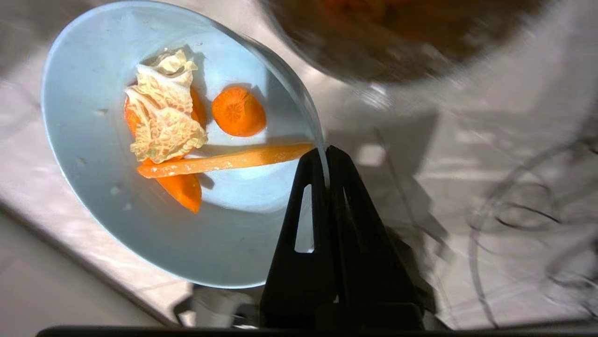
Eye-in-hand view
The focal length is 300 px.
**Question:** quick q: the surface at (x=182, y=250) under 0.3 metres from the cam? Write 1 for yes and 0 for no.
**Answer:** 1

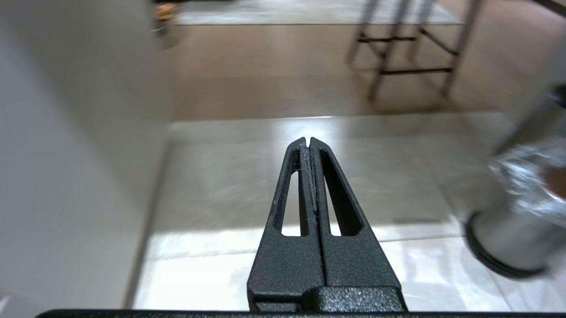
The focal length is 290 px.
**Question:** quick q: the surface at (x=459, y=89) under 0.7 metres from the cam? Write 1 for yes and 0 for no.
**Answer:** 0

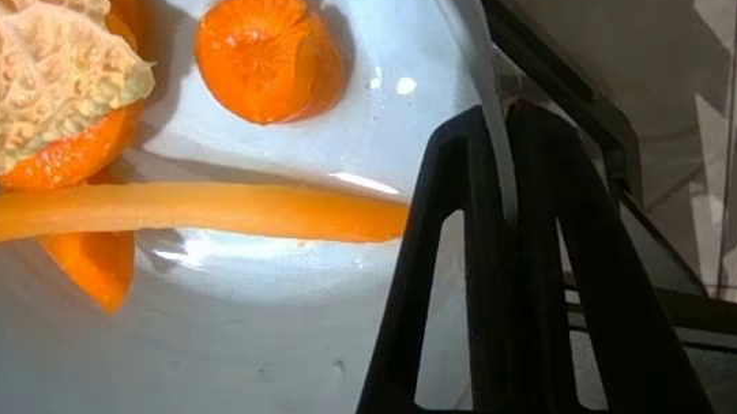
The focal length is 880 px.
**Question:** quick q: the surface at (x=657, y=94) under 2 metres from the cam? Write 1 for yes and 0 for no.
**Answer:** 1

